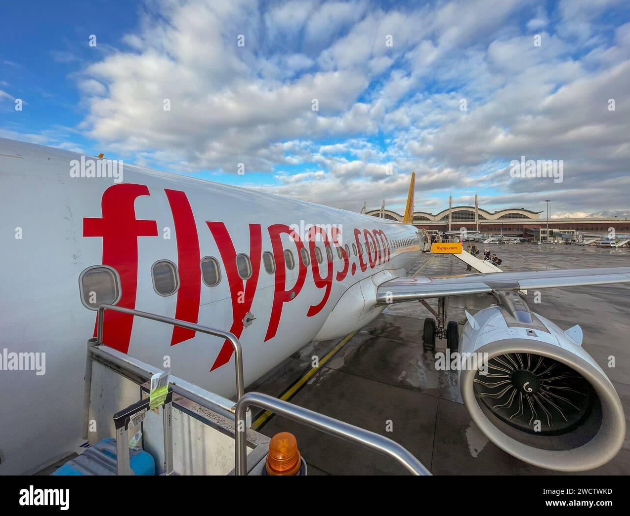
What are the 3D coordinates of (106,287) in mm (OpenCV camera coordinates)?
(-1974, 278, 2812)

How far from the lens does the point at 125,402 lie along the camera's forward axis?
240 centimetres

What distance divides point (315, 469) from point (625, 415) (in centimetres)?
669

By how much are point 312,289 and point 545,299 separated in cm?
1681

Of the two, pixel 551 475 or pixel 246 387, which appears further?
pixel 246 387

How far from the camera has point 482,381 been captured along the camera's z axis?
5253 mm

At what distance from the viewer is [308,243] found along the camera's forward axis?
6.28 meters

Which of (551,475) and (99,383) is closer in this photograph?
(99,383)

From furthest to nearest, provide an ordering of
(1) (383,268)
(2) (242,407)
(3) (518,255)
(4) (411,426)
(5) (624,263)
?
1. (3) (518,255)
2. (5) (624,263)
3. (1) (383,268)
4. (4) (411,426)
5. (2) (242,407)

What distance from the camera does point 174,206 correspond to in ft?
12.0

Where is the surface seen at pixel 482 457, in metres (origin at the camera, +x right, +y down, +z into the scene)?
(2.84, 3.39, 5.03)

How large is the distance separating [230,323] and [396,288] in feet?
19.1

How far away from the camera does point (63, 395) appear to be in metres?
2.46

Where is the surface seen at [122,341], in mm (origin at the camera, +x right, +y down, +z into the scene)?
(-1888, 826, 2911)

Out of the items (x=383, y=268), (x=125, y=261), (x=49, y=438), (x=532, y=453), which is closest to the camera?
(x=49, y=438)

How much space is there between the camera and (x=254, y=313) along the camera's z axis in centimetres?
445

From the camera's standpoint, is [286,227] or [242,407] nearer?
[242,407]

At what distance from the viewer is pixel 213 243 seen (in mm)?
3942

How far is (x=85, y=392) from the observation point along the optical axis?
260 cm

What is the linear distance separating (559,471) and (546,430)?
2.57 feet

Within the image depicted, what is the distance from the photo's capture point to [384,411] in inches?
245

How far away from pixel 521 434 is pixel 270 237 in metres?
5.15

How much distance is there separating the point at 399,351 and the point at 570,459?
5138mm
